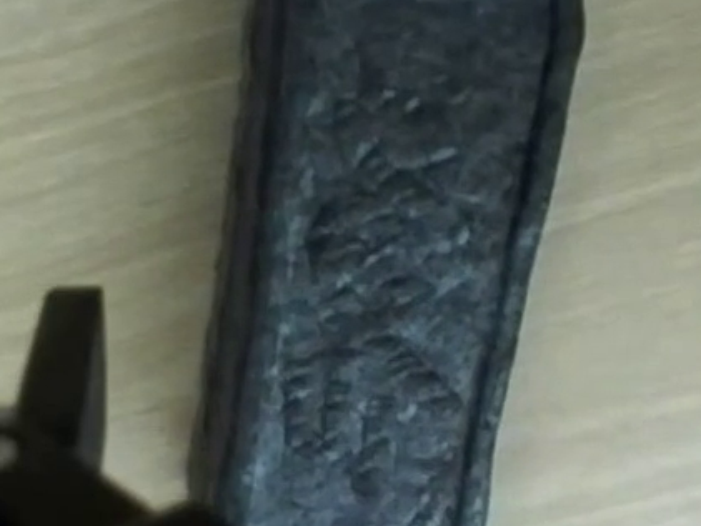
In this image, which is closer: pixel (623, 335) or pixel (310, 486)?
pixel (310, 486)
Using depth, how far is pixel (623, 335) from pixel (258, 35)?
9.9 cm
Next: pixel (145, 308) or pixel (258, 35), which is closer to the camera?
pixel (258, 35)
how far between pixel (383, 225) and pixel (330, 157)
1.5 cm
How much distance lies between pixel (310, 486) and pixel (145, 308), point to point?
4.5 cm
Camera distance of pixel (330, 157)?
18.9 cm
